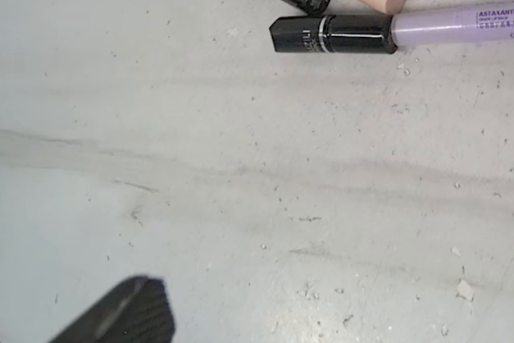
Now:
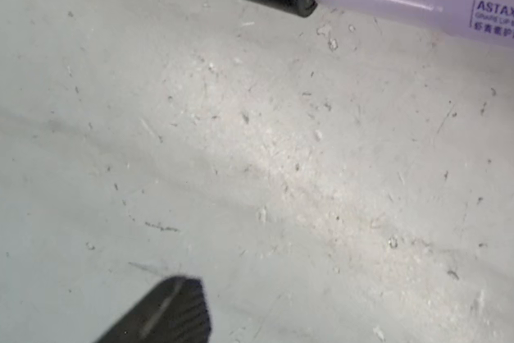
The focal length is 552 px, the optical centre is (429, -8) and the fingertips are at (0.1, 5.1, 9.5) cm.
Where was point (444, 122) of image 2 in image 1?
[476, 99]
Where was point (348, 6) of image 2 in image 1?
[413, 43]
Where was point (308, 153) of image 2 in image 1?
[399, 142]
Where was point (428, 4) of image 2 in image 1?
[455, 24]
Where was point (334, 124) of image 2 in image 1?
[412, 119]
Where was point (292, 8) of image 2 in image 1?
[382, 49]
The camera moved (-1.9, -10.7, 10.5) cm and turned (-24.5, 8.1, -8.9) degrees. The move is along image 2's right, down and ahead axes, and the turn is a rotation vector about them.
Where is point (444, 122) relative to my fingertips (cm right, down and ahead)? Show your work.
In image 1: (476, 99)
Lens distortion: small
Without the rotation = (476, 99) rotated by (24.5, -8.1, 8.9) degrees = (398, -140)
Disparity in y = -140 - 122 = -262 px
Pixels from centre = -140 - (-8) = -132 px
Depth = (focal length * move down - pixels from centre * move ahead) / disparity = (552 * (-10.7) - (-132) * 10.5) / (-262) = (-5906.4 - (-1386)) / (-262) = -4520.4 / (-262) = 17.3 cm
Right of the camera: about 0.5 cm
Down from the camera: about 3.8 cm
From the fingertips = (right, down, depth) - fingertips = (0.5, 3.8, 17.3) - (0.1, 5.1, 9.5) = (0.4, -1.3, 7.8) cm
Would the fingertips close on that exact spot? no
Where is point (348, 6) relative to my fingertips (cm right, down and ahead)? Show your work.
In image 1: (413, 43)
Lens distortion: small
Without the rotation = (413, 43) rotated by (24.5, -8.1, 8.9) degrees = (341, -211)
Disparity in y = -211 - 6 = -217 px
Pixels from centre = -211 - (-8) = -203 px
Depth = (focal length * move down - pixels from centre * move ahead) / disparity = (552 * (-10.7) - (-203) * 10.5) / (-217) = (-5906.4 - (-2131.5)) / (-217) = -3774.9 / (-217) = 17.4 cm
Right of the camera = (x - centre x) * depth / focal length = (348 - 429) * 17.4 / 552 = -2.6 cm
Down from the camera = (y - centre y) * depth / focal length = (6 - (-8)) * 17.4 / 552 = 0.4 cm
From the fingertips = (right, down, depth) - fingertips = (-2.6, 0.4, 17.4) - (0.1, 5.1, 9.5) = (-2.7, -4.7, 7.9) cm
Would the fingertips close on that exact spot? no
